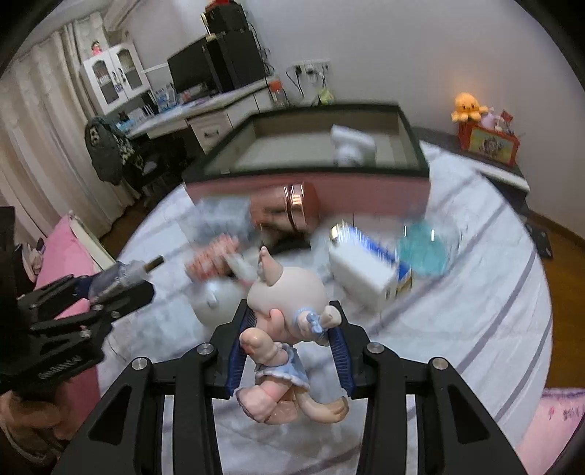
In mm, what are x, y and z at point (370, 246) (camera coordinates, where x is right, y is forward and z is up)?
(67, 176, 3)

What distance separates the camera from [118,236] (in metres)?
1.75

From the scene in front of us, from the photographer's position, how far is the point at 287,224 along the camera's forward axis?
0.656ft

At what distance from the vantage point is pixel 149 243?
274 mm

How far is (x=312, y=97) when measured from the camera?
3.778 ft

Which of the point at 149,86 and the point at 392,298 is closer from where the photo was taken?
the point at 392,298

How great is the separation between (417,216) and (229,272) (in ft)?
0.61

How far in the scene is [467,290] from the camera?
0.14 m

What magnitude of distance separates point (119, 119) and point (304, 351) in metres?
2.58

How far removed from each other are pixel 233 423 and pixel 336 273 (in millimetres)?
139

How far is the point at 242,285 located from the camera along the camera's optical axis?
15.5 centimetres

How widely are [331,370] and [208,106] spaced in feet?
3.92

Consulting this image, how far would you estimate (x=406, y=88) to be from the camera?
0.85m

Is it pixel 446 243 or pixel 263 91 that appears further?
pixel 263 91

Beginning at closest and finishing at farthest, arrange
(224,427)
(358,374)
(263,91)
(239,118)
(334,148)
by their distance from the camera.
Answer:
(358,374)
(224,427)
(334,148)
(239,118)
(263,91)

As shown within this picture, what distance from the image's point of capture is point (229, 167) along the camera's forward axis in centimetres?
34.0

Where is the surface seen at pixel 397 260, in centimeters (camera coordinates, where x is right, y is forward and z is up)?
(8.9, 16.8, -0.8)

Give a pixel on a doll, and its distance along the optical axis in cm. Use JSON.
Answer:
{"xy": [289, 328], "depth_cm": 9.2}
